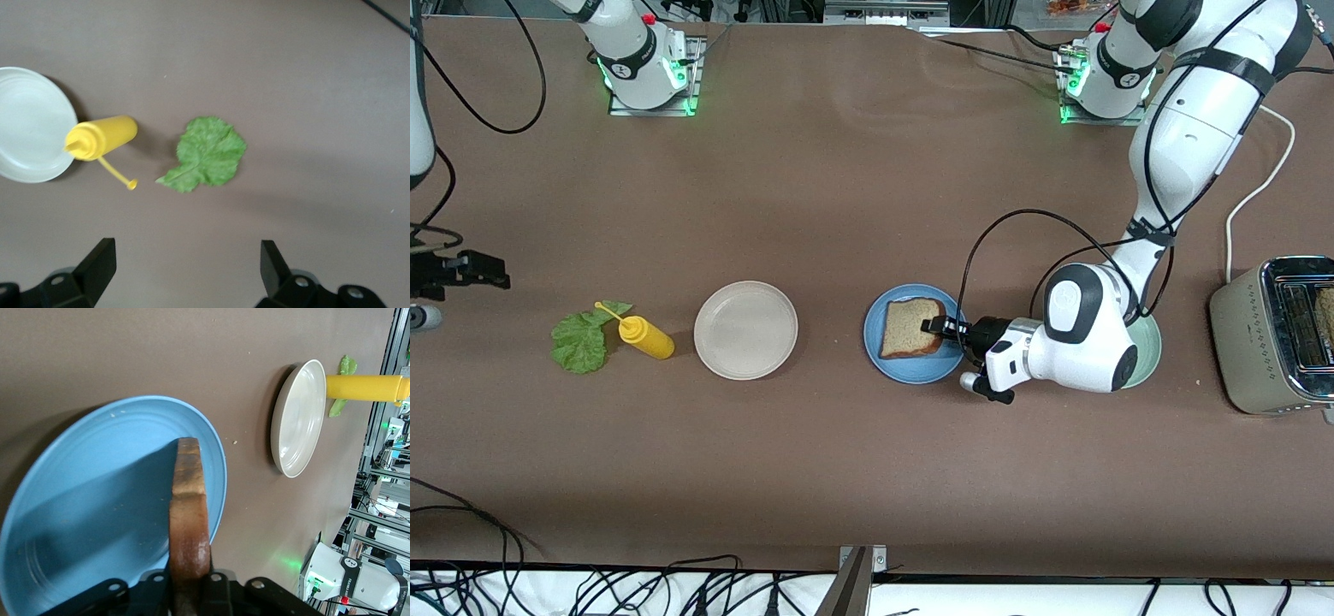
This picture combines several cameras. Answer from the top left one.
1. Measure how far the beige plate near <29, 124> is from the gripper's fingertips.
The beige plate near <29, 124> sits 42.8 centimeters from the gripper's fingertips.
